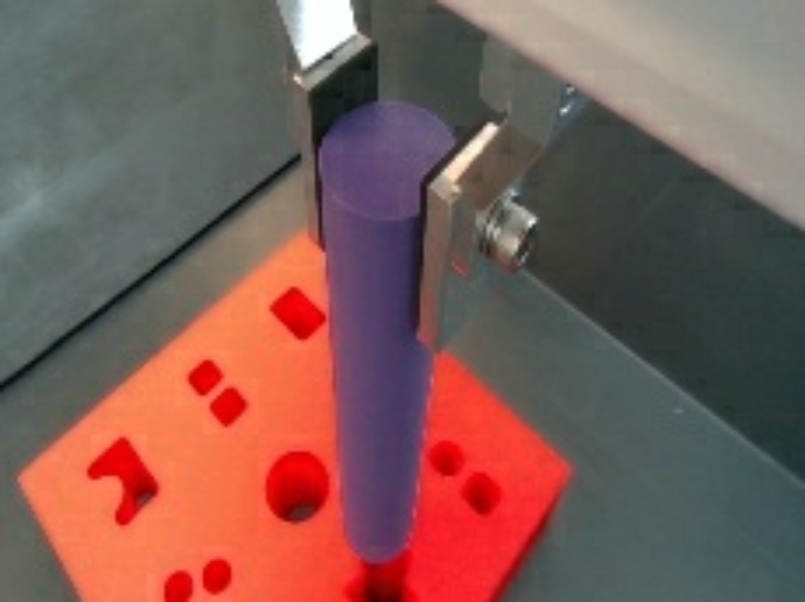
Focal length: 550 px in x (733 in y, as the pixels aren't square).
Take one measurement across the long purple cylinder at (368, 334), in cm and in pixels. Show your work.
Actual size: about 14.0 cm
Edges: (349, 542), (390, 103)
Size in the image = sqrt((390 - 349)^2 + (542 - 103)^2) = 441 px
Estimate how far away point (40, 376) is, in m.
0.41
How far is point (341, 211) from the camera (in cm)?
11.8
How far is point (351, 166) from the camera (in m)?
0.12
